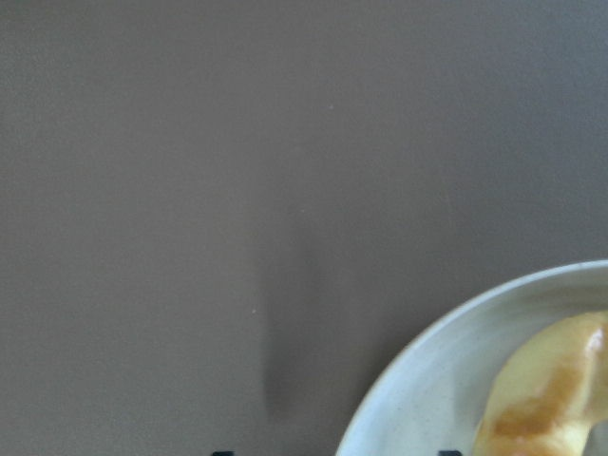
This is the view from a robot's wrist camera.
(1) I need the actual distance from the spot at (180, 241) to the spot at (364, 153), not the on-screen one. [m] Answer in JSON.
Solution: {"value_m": 0.079}
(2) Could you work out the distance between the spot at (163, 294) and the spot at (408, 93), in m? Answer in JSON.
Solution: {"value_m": 0.121}
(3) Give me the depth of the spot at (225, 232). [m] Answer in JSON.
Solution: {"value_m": 0.170}
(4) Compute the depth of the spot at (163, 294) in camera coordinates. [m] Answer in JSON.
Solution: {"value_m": 0.171}
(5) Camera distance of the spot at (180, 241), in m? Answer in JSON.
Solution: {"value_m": 0.171}
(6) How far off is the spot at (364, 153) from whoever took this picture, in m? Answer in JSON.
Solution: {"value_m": 0.170}
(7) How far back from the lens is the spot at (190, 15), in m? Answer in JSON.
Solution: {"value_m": 0.169}
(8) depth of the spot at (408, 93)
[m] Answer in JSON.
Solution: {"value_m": 0.169}
